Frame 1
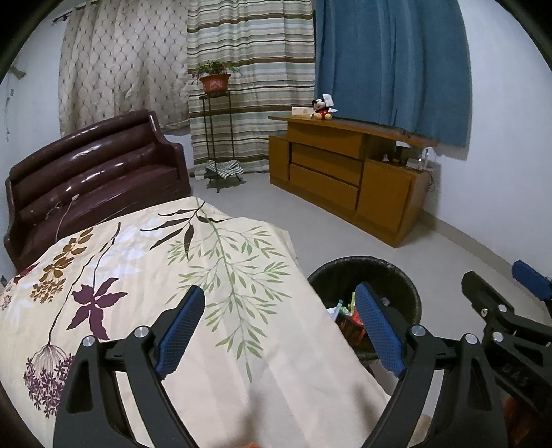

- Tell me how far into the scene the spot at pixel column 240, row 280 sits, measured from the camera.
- 27.4 centimeters
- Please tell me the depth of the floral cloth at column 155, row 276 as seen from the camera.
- 27.7 centimeters
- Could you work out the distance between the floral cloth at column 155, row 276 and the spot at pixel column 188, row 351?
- 14.3 centimeters
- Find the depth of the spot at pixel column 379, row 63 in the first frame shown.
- 115.2 centimeters
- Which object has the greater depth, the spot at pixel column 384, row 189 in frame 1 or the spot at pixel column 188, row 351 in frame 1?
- the spot at pixel column 384, row 189 in frame 1
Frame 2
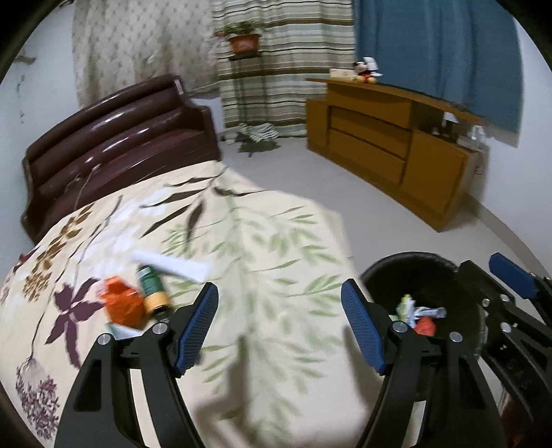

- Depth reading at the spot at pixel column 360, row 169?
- 137.6 centimeters
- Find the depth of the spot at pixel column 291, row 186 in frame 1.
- 182.7 centimeters
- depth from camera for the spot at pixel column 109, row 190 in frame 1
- 132.5 centimeters
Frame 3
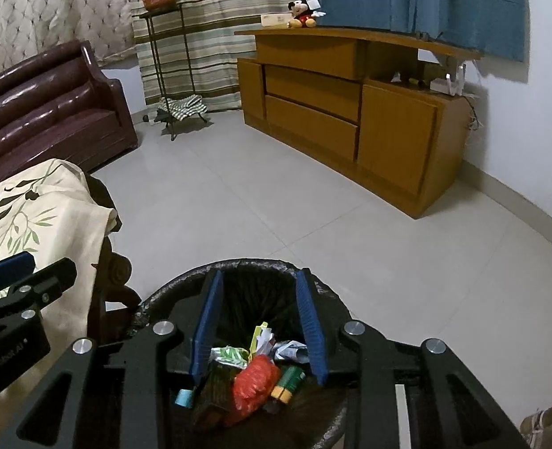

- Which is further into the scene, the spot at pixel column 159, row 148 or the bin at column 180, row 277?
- the spot at pixel column 159, row 148
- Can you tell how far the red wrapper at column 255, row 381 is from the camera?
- 26.7 centimeters
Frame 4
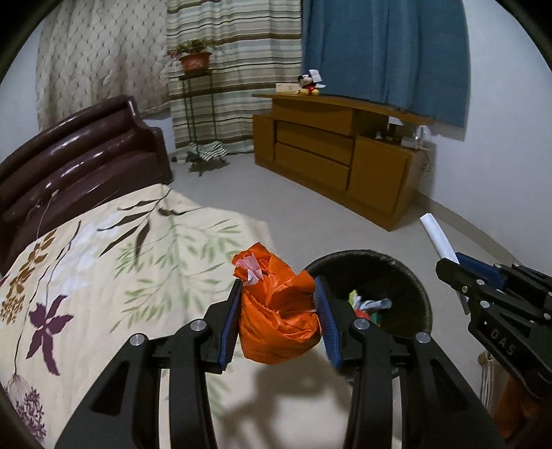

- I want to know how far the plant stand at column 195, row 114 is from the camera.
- 171.4 centimeters
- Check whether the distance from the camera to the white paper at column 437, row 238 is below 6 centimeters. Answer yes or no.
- no
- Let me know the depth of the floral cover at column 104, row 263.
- 21.6 centimeters
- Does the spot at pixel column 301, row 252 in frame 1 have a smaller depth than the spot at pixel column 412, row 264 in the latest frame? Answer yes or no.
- no
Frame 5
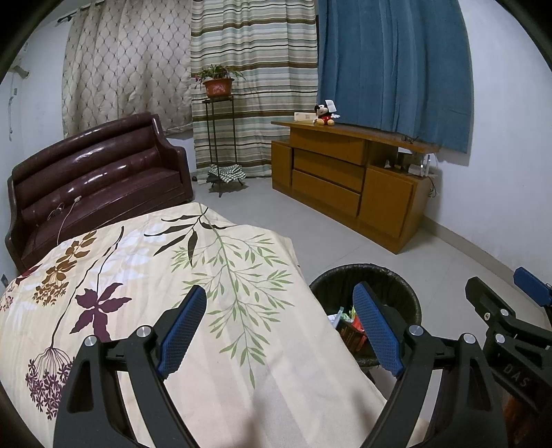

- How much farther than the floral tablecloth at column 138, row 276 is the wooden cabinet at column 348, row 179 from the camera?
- 103.3 centimeters
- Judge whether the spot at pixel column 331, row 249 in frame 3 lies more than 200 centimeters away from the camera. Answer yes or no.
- no
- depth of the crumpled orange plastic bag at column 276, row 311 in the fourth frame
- 9.0 centimeters
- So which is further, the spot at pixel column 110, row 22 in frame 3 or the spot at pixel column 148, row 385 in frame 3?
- the spot at pixel column 110, row 22 in frame 3
